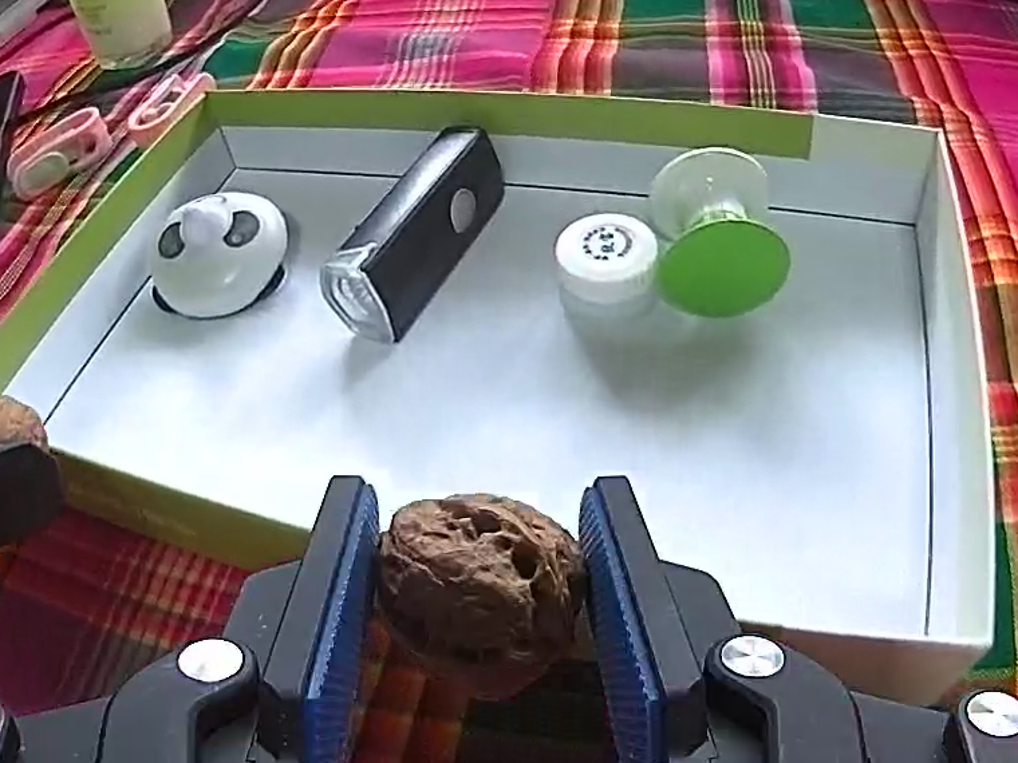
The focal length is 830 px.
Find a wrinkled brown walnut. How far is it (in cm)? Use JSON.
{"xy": [478, 578], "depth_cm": 10.1}
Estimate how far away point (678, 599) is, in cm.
9.0
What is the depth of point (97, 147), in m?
0.330
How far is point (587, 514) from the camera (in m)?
0.114
